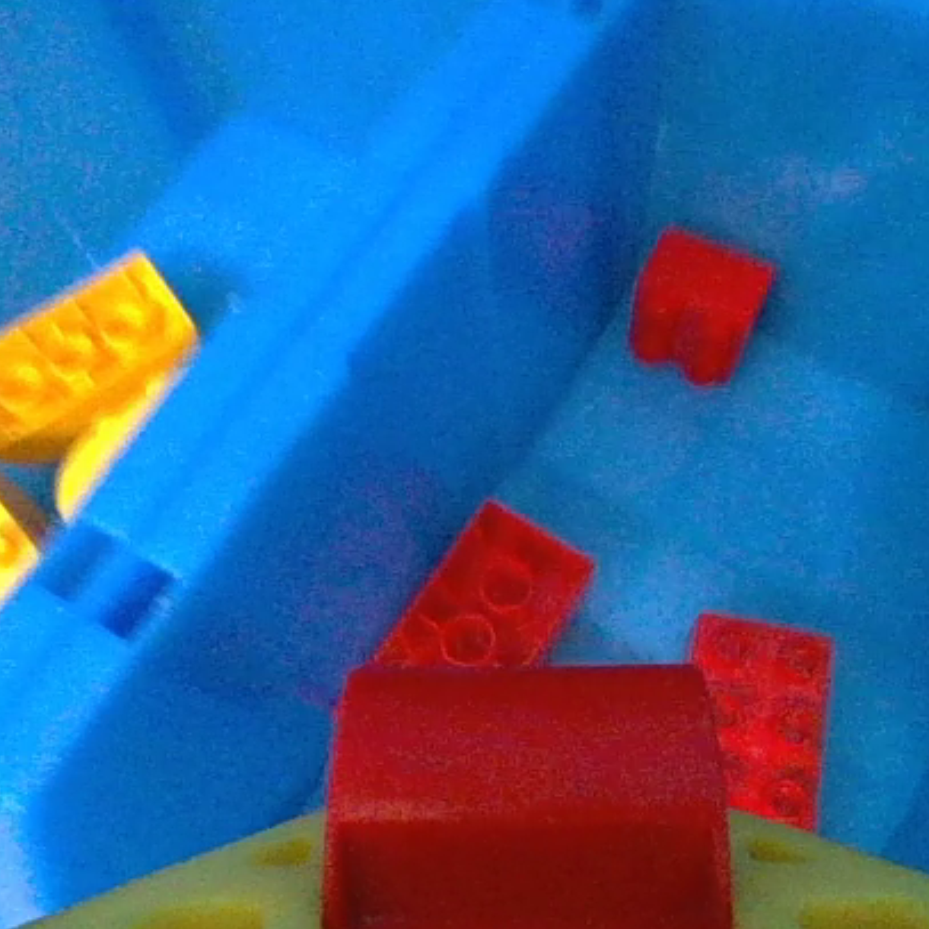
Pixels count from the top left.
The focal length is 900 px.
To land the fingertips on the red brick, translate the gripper 0 mm left, 22 mm up and 16 mm back.
